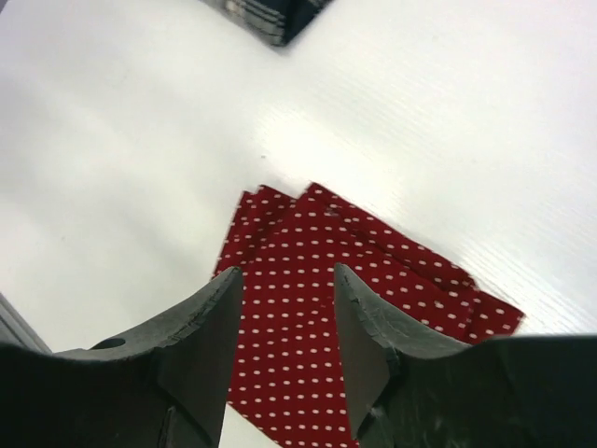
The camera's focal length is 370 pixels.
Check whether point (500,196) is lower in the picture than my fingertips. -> no
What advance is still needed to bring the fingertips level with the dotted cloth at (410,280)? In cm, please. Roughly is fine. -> 7
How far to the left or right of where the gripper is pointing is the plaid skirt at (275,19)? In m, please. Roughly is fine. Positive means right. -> -0.02
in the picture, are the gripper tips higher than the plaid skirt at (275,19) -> no
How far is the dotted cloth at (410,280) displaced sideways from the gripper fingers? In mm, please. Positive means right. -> +87
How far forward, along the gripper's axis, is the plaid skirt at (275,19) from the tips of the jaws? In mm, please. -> 281
